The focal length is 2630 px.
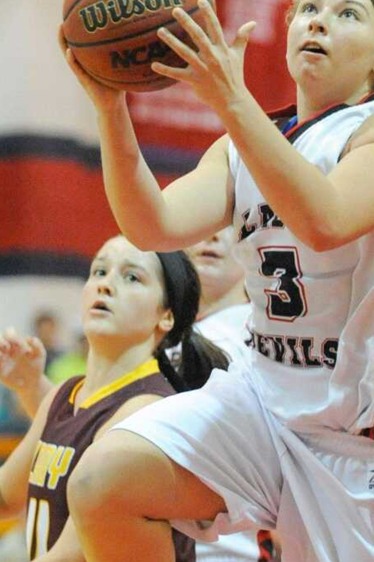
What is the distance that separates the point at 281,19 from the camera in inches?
1002

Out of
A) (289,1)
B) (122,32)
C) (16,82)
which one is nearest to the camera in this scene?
(122,32)

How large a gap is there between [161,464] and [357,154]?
0.73 meters

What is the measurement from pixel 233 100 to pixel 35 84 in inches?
798

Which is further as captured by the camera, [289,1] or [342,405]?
[289,1]

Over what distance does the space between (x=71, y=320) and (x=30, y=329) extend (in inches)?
22.2

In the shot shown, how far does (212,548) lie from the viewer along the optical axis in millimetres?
6979

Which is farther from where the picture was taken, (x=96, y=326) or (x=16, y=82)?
(x=16, y=82)

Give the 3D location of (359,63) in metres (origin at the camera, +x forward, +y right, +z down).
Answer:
(5.70, 0.37, -0.47)

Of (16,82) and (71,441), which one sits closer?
(71,441)

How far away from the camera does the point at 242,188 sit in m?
5.79

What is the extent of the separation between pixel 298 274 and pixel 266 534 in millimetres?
1791

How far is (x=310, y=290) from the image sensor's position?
5502 millimetres

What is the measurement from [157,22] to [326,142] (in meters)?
0.55

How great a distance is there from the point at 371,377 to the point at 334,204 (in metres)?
0.57

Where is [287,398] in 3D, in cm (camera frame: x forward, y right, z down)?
(557, 21, 25)

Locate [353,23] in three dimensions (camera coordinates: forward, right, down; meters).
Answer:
(5.67, 0.36, -0.55)

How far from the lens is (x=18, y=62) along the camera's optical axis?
25078 millimetres

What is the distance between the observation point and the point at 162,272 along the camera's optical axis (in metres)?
6.52

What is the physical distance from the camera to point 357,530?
538cm

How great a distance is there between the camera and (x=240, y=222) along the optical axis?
5.82 meters

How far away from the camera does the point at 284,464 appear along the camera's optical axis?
5509 millimetres

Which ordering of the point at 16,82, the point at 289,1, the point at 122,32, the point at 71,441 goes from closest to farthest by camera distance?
the point at 122,32 < the point at 71,441 < the point at 289,1 < the point at 16,82
